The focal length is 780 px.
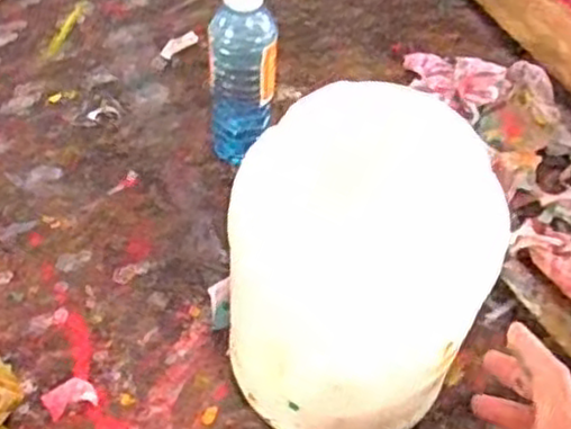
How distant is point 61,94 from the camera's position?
786 millimetres

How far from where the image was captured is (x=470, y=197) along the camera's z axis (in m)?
0.46

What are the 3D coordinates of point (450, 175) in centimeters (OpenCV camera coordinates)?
(9.3, -2.2, 45.8)

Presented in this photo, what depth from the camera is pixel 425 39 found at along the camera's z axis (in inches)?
33.90

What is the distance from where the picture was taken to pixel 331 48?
835 mm

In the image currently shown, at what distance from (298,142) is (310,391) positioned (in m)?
0.16

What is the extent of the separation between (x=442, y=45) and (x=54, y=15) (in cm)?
42.4

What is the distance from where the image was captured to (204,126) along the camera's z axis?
76.6cm

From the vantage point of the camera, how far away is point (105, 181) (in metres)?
0.72

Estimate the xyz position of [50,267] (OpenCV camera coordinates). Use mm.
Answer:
(-205, 46, 665)

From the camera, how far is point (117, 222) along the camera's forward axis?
0.70 meters

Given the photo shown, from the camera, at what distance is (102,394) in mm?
596

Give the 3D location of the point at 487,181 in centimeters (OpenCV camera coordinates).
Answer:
(11.3, -1.8, 45.8)

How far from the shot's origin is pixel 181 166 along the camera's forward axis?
73.4 cm
